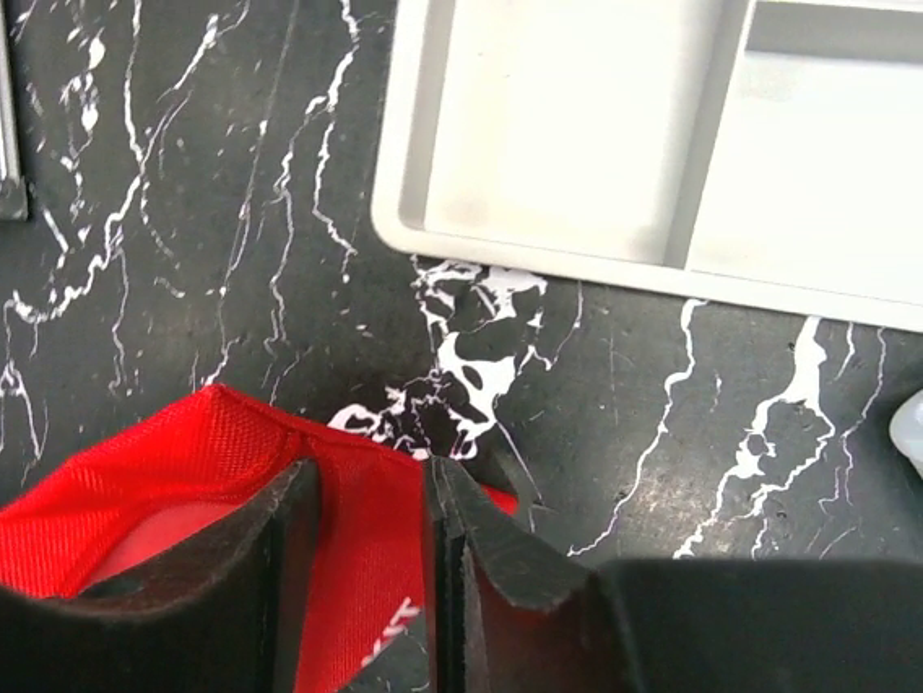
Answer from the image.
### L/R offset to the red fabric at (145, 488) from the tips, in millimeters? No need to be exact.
56 to the left

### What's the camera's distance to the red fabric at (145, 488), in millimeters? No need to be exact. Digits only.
158

